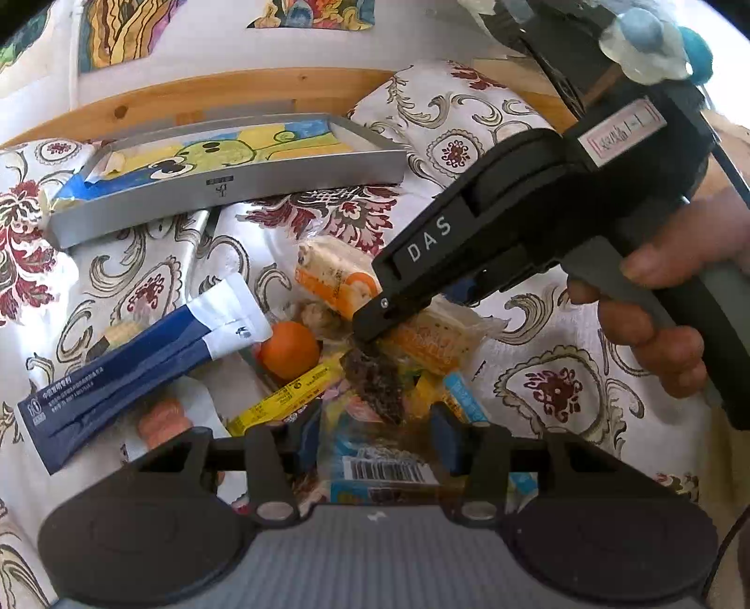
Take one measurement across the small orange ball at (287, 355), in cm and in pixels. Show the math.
True size ≈ 3.4 cm
Opposite edges: (274, 374), (307, 328)
Size in the image = sqrt((307 - 274)^2 + (374 - 328)^2) = 57 px
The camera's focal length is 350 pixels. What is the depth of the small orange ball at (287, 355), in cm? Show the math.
Distance from the camera = focal length * true size / size in the image = 350 * 3.4 / 57 = 20.9 cm
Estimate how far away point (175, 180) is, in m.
0.23
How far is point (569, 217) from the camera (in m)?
0.11
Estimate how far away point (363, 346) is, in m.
0.18
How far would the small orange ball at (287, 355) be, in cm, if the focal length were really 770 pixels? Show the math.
Distance from the camera = focal length * true size / size in the image = 770 * 3.4 / 57 = 45.9 cm
